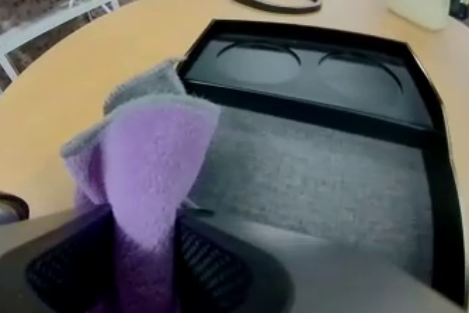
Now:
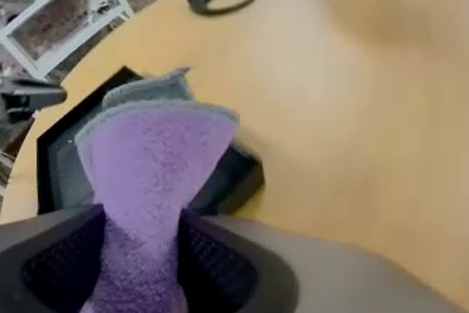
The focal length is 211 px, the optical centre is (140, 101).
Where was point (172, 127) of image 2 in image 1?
moved
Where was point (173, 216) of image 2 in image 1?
on the gripper
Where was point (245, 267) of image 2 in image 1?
on the gripper
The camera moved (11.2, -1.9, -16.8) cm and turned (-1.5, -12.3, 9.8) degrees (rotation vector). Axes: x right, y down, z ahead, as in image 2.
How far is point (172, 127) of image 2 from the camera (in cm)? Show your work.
Match in image 1: it moved, so can't triangulate
Estimated depth: about 9.4 cm
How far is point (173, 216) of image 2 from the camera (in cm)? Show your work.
Match in image 1: it moves with the camera, so can't triangulate
Estimated depth: about 8.4 cm
